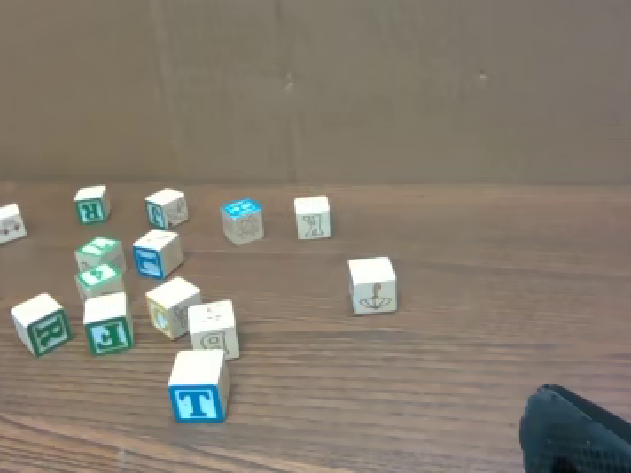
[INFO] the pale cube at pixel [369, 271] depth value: 411 millimetres
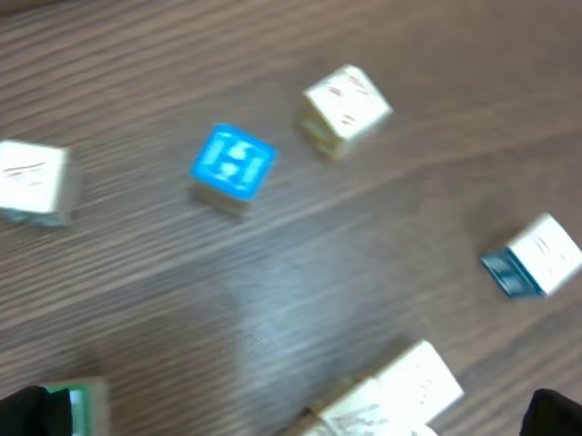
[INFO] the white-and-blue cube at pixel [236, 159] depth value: 210 millimetres
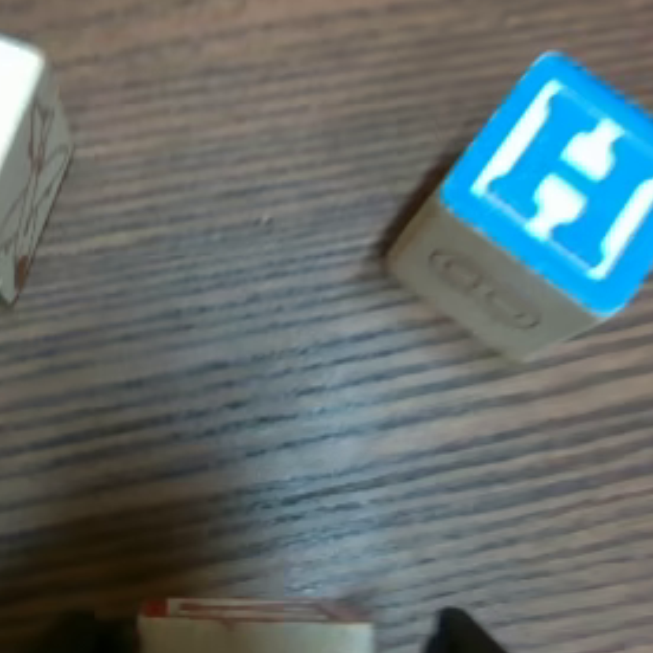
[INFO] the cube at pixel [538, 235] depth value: 105 millimetres
